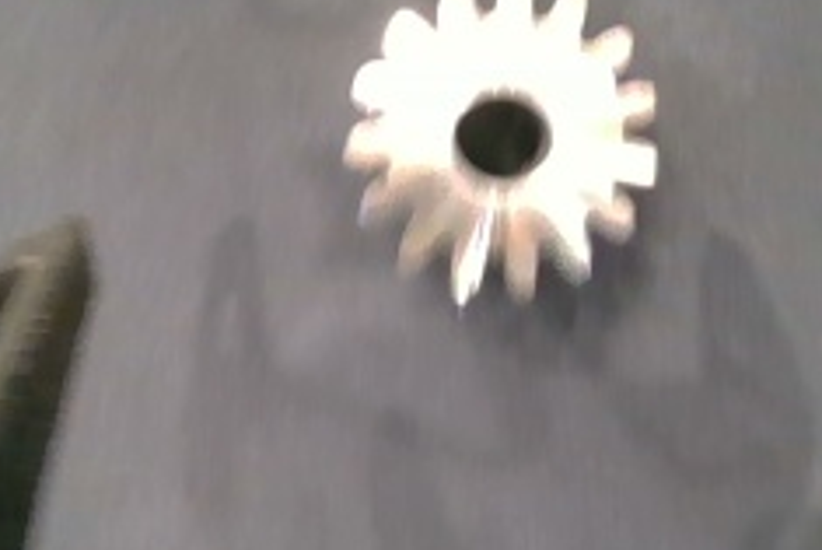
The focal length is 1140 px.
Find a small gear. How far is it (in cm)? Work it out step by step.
Position in the image: (498, 145)
Edge pixels: (493, 9), (509, 289)
Apparent size = √((509 − 493)² + (289 − 9)²) = 280 px
True size ≈ 4.5 cm
Depth = focal length × true size ÷ apparent size = 1140 × 4.5 ÷ 280 = 18.3 cm
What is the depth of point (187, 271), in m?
0.221
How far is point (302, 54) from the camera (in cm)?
21.4
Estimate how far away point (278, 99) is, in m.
0.215
